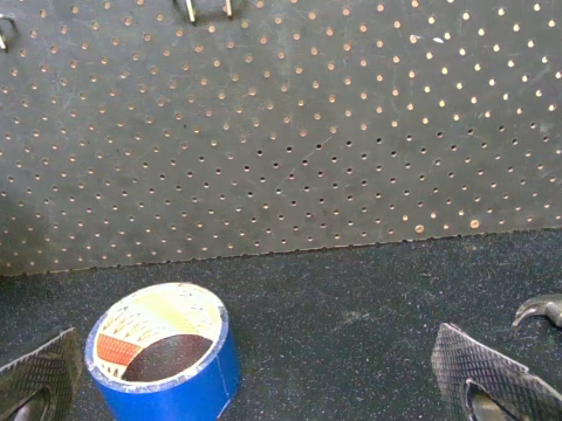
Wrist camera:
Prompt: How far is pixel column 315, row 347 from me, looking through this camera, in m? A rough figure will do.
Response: Maybe 0.28m.

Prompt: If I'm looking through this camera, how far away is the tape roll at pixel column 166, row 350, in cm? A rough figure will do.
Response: 28cm from the camera.

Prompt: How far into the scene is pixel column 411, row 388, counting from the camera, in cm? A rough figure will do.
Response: Roughly 25cm.

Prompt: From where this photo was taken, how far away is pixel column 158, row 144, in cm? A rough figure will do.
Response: That's 33cm.

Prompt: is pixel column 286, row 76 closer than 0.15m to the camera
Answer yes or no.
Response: no

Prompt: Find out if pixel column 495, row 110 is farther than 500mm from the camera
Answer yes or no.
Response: no

